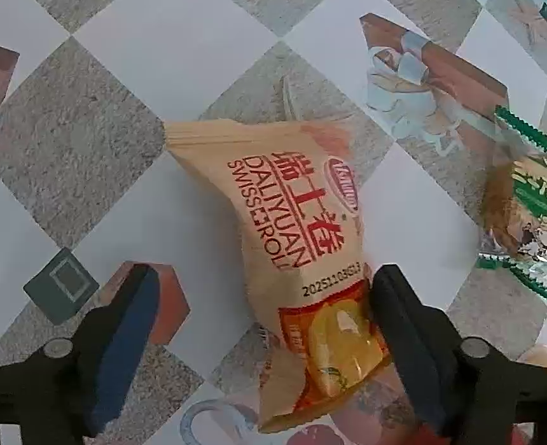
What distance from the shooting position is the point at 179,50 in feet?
0.473

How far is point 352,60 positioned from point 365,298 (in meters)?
0.106

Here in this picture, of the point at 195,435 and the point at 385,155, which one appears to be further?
the point at 385,155

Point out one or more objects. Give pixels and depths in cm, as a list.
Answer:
- Swiss-roll packet [303, 242]: 10.5 cm

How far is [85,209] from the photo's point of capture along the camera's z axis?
131 millimetres

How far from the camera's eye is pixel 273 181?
10.8 cm

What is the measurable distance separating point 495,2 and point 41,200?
0.891ft

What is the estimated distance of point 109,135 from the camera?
0.444 feet

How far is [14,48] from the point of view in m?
0.128

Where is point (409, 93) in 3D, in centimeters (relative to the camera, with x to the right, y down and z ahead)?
(6.3, -5.7, 16.5)

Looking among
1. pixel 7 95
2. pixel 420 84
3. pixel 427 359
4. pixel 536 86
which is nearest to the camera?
pixel 427 359

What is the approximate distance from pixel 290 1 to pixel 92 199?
0.121 meters

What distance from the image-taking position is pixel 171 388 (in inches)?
5.17

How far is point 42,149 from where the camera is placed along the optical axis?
12.9 centimetres

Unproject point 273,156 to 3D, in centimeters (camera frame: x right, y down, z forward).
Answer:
(0.0, -1.9, 11.1)

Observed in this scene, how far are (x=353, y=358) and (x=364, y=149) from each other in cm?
8.6

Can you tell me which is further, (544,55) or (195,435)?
(544,55)

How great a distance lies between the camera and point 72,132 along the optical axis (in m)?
0.132
